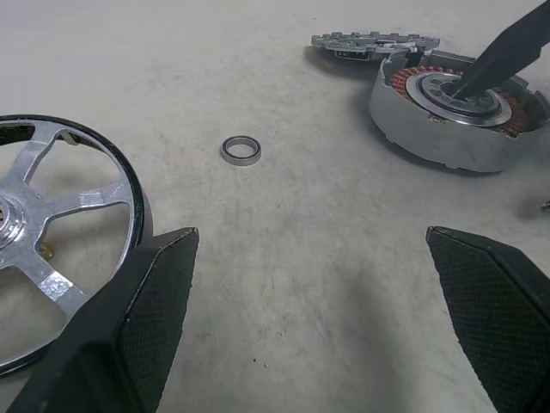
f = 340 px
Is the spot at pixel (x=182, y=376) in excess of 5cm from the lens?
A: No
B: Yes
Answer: B
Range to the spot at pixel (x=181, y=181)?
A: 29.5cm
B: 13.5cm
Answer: B
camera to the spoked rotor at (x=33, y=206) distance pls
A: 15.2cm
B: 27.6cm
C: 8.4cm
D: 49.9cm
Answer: C
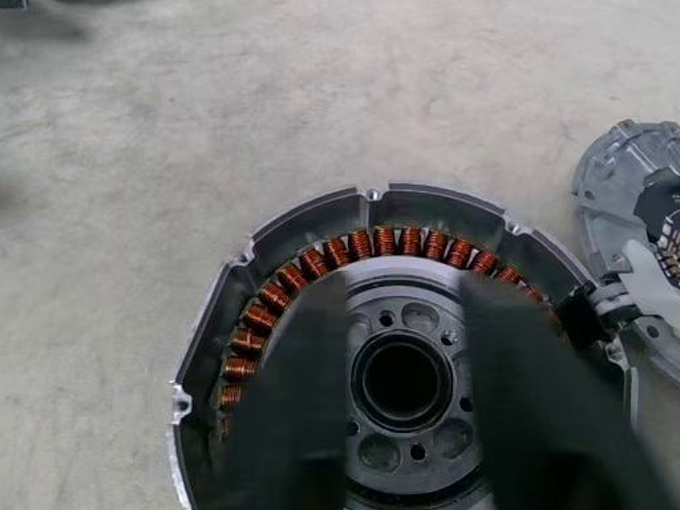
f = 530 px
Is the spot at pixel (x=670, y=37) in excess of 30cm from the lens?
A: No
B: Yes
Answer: A
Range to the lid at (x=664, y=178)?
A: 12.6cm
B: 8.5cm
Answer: A
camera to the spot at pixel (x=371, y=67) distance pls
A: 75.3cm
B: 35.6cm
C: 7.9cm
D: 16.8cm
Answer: D
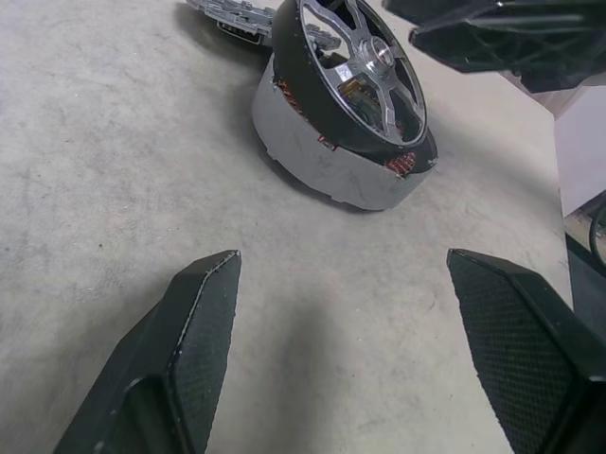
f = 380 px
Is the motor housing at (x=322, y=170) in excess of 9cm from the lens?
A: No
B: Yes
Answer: B
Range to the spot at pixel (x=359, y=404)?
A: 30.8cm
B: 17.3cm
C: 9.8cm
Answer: C
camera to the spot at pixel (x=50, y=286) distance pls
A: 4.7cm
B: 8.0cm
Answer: B
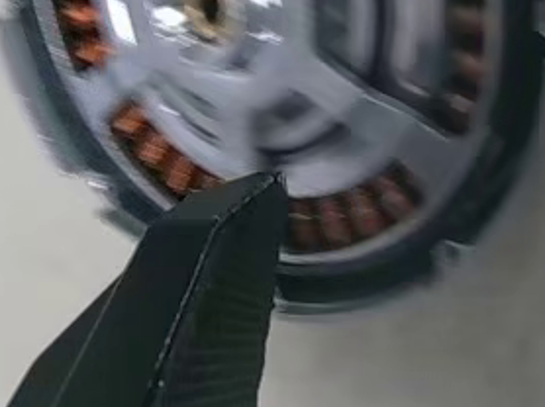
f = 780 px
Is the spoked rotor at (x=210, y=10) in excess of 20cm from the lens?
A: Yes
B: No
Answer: B
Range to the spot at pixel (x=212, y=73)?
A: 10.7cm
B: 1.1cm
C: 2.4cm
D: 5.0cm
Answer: A
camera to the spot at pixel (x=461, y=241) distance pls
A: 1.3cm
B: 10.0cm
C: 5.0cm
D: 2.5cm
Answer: B
